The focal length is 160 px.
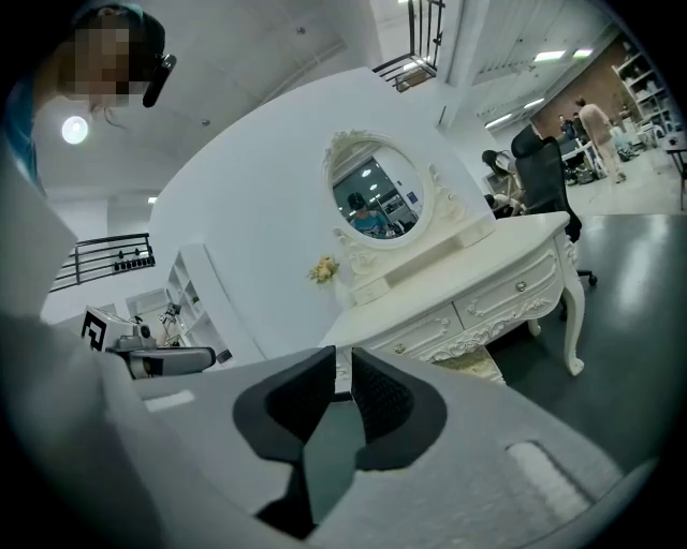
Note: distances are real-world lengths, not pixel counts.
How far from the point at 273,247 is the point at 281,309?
1.476ft

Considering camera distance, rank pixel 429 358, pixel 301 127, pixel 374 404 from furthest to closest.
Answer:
pixel 301 127 → pixel 429 358 → pixel 374 404

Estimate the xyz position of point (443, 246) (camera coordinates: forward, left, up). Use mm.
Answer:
(667, -460, 126)

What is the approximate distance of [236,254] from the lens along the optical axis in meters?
1.173

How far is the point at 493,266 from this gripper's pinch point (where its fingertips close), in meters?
0.514

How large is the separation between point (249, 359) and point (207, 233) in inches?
48.65

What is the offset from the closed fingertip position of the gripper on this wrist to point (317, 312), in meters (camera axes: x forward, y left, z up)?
(0.931, 0.160, -0.201)

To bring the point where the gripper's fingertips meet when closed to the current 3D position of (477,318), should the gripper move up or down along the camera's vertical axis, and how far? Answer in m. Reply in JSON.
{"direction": "down", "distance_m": 0.084}

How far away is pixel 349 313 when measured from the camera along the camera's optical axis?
79.4 cm

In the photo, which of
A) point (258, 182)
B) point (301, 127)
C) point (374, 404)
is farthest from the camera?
point (258, 182)

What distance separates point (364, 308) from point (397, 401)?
687 millimetres

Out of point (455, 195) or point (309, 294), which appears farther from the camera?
point (309, 294)

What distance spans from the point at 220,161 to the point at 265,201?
752 mm

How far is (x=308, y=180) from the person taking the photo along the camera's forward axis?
0.866m

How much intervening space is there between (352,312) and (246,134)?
1528mm

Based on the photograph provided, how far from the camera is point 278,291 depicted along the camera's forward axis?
110.3 cm

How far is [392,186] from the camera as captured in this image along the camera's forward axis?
76.5cm

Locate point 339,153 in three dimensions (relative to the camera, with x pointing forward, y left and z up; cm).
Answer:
(78.2, 1.7, 66.5)

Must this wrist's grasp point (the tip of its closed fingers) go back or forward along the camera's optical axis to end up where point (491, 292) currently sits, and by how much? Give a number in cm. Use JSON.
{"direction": "forward", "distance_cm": 26.2}

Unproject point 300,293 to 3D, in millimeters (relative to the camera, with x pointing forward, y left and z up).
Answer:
(1047, 282, -129)

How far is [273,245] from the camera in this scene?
103.8 centimetres

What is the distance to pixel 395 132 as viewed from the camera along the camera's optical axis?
2.190 ft

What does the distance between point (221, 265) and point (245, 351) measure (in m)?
0.795

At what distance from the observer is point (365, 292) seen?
755mm

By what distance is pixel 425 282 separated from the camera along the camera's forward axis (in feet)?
1.920

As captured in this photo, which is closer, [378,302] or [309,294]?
[378,302]
